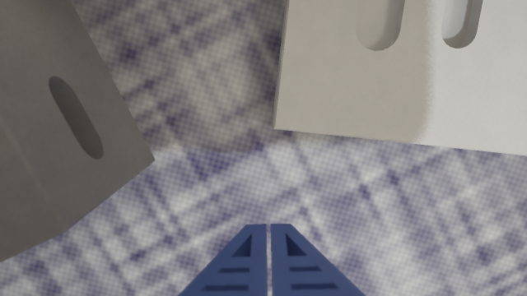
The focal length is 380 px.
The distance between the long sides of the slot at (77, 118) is 11 millimeters.
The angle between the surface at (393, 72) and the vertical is 90°.
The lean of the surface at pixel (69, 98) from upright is 82°.
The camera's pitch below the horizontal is 80°.
